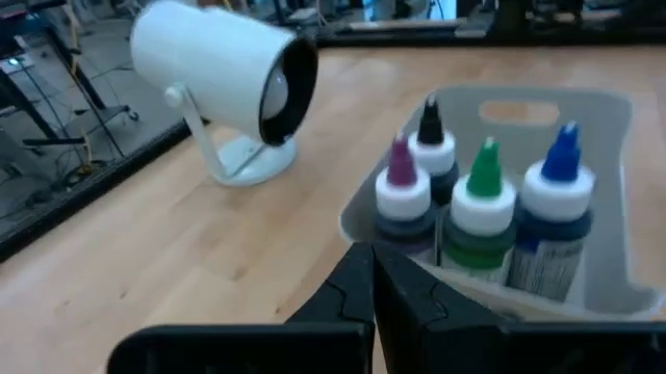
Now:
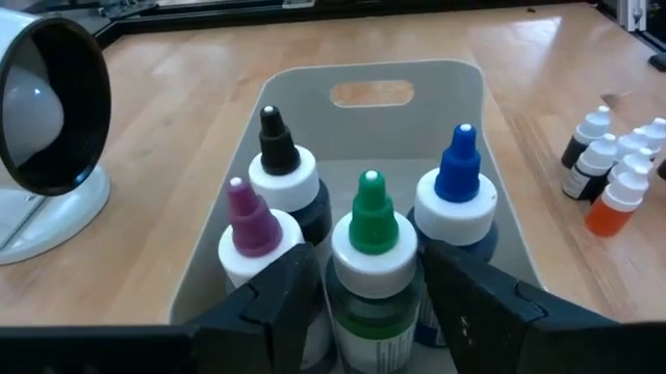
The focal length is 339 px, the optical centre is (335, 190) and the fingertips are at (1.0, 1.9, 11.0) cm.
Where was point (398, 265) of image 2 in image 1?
[495, 208]
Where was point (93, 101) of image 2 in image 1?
[304, 91]
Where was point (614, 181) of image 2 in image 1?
out of view
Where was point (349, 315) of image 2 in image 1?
[453, 243]
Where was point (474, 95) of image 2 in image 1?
[620, 122]
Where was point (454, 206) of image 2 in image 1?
[551, 186]
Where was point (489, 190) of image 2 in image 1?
[585, 181]
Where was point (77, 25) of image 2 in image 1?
[310, 40]
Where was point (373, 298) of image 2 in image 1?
[473, 234]
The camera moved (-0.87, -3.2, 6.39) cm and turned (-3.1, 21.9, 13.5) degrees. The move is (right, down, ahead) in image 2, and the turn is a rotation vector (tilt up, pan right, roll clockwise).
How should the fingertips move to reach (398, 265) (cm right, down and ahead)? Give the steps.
Match in image 1: (495, 208)
Lens distortion: small
Without the rotation = (495, 208) rotated by (3.1, -21.9, -13.5) degrees = (354, 169)
Shift in y = 169 - 265 = -96 px
Pixels from centre = 169 - 190 = -21 px
Depth = (focal length × move down - pixels from centre × move ahead) / shift = (339 × (-3.2) - (-21) × 6.39) / (-96) = (-1084.8 - (-134.19)) / (-96) = -950.61 / (-96) = 9.9 cm
Right of the camera = (x - centre x) × depth / focal length = (398 - 335) × 9.9 / 339 = 1.8 cm
Down from the camera = (y - centre y) × depth / focal length = (265 - 190) × 9.9 / 339 = 2.2 cm
From the fingertips = (right, down, depth) - fingertips = (1.8, 2.2, 9.9) - (1.0, 1.9, 11.0) = (0.8, 0.3, -1.1) cm
Between the fingers? yes
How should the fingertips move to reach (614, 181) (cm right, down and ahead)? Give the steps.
Match in image 1: out of view, so can't triangulate
Estimated depth ≈ 19.2 cm
Right of the camera ≈ 16.0 cm
Down from the camera ≈ -0.5 cm
From the fingertips = (right, down, depth) - fingertips = (16.0, -0.5, 19.2) - (1.0, 1.9, 11.0) = (15.0, -2.4, 8.2) cm
Between the fingers? no
